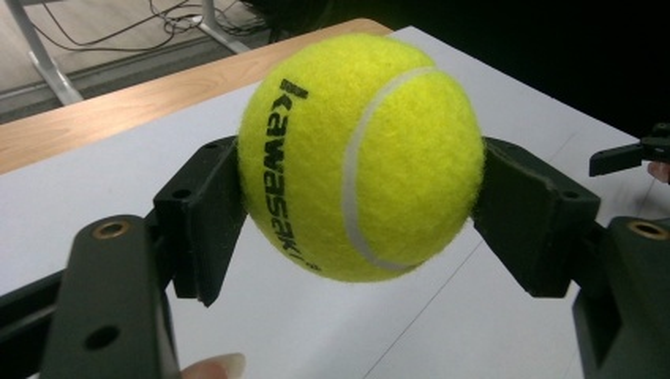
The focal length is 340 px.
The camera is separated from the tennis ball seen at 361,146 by 6.4 cm.
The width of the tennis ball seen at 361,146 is 5.4 cm.
